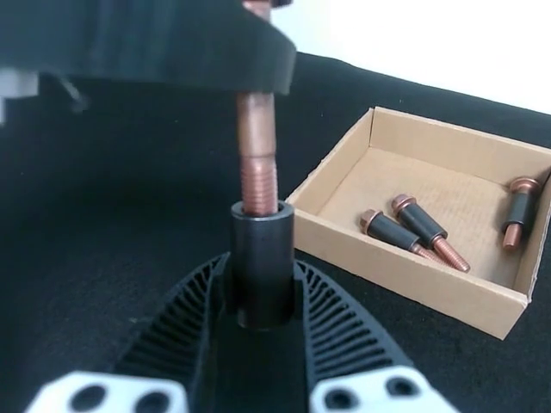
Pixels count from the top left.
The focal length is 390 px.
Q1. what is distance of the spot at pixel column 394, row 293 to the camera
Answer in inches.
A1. about 10.3 in

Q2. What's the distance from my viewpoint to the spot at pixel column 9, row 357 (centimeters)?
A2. about 24.4 cm

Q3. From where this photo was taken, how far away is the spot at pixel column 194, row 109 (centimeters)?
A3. about 47.4 cm

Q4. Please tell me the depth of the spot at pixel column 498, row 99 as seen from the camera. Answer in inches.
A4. about 17.3 in

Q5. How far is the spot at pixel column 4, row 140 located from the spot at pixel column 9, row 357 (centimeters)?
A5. about 30.6 cm

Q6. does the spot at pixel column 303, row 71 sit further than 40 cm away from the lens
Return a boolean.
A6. true

